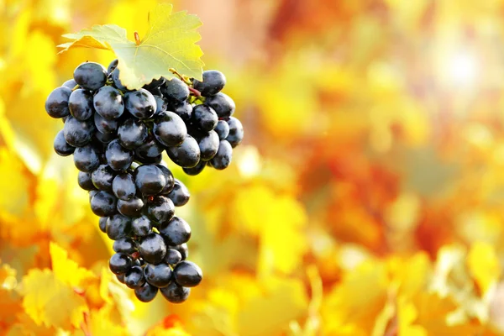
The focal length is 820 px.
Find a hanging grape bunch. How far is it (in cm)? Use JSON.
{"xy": [139, 167], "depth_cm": 47.2}
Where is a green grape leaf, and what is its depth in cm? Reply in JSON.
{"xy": [150, 48], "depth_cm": 47.4}
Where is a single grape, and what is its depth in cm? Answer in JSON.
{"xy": [170, 128], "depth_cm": 45.7}
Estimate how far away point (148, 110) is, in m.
0.456
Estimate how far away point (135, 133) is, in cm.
45.8
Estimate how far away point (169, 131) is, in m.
0.457
